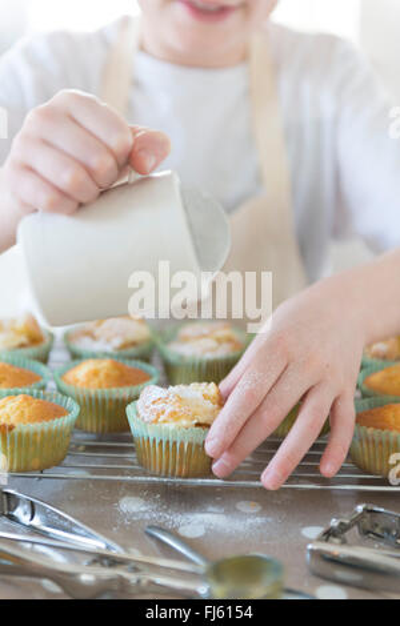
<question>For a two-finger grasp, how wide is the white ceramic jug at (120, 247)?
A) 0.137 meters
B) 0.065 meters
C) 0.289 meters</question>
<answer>B)</answer>
